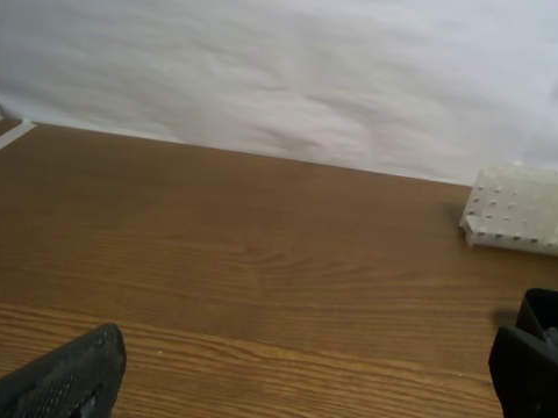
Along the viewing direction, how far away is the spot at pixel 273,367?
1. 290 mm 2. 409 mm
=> 1. 290 mm
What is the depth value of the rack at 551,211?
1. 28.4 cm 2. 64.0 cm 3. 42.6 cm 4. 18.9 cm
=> 3. 42.6 cm
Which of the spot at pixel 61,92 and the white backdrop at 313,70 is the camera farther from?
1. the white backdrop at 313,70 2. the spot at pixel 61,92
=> 2. the spot at pixel 61,92
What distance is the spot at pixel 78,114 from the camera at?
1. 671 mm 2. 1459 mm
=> 1. 671 mm
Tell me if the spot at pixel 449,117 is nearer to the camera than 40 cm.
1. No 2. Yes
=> 1. No
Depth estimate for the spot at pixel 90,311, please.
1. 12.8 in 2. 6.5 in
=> 1. 12.8 in
